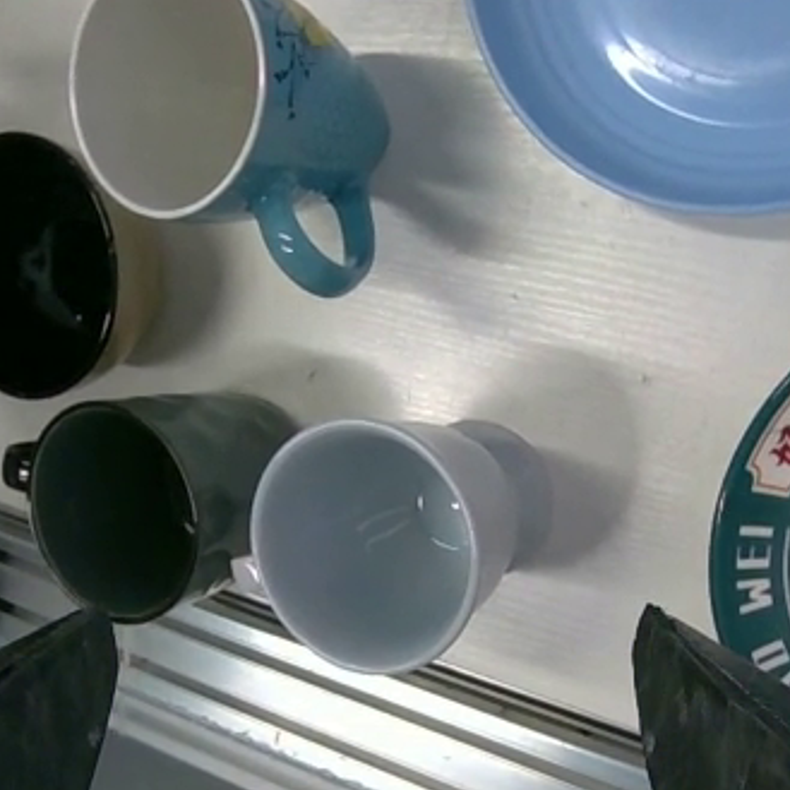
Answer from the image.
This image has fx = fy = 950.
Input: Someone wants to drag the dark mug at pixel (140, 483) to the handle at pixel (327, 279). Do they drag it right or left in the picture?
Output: right
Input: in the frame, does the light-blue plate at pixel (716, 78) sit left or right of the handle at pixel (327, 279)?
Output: right
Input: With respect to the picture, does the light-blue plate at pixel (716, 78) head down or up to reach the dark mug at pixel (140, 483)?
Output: down
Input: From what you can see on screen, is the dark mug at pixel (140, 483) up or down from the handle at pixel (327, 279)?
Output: down
